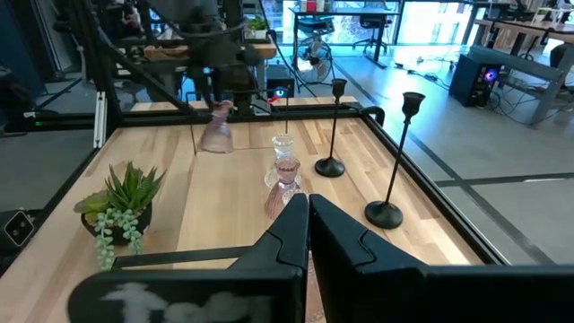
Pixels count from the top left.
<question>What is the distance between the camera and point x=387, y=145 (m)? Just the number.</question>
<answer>0.763</answer>
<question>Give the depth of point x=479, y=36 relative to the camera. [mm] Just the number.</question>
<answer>3484</answer>
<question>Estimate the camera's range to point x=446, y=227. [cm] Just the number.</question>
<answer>52.3</answer>
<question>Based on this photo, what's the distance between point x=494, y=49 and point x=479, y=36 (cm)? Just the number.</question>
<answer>23.9</answer>
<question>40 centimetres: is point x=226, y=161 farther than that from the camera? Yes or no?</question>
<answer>Yes</answer>
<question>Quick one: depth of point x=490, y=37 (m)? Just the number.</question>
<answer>3.427</answer>
